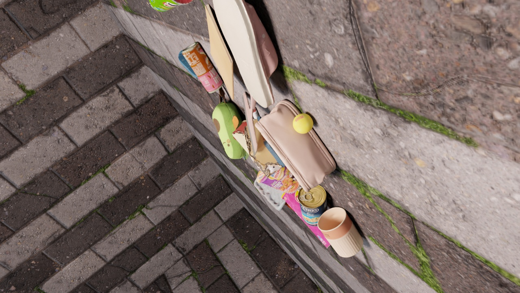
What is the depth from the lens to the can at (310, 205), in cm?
102.9
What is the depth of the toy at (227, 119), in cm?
122.6
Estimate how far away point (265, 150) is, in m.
0.92
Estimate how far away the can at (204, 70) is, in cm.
111.7
